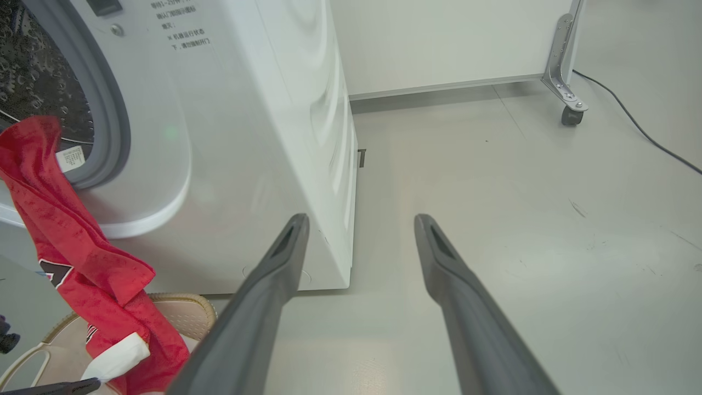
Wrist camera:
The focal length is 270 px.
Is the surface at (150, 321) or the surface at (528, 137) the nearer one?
The surface at (150, 321).

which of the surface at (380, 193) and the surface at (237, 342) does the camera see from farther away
The surface at (380, 193).

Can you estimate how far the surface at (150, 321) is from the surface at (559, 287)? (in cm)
Around 59.1 cm.

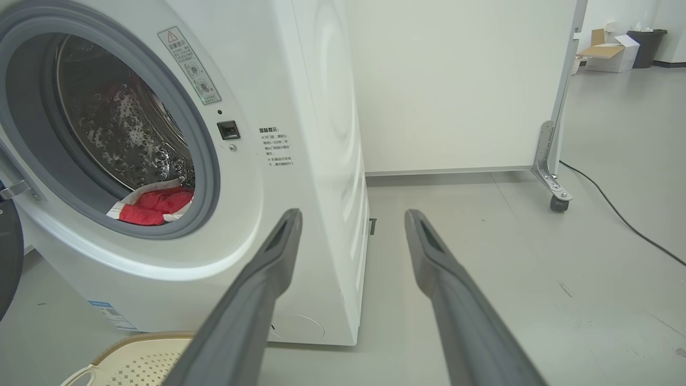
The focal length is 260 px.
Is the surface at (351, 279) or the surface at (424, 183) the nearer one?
The surface at (351, 279).

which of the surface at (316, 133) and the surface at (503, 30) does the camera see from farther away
The surface at (503, 30).

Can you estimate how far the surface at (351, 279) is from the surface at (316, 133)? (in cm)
Around 27.7 cm.

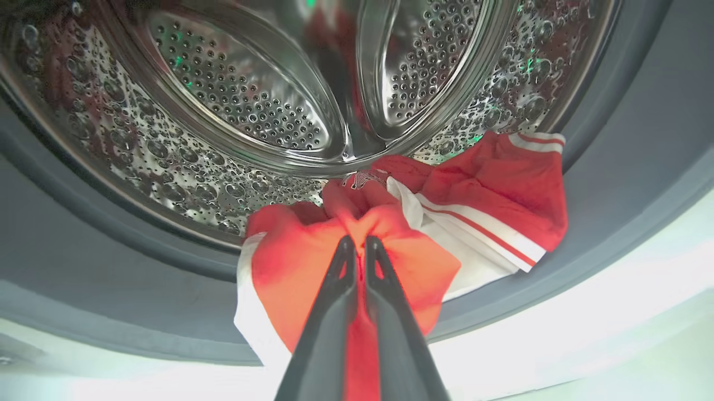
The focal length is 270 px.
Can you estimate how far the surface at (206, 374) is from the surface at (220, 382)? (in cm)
Around 1.0 cm.

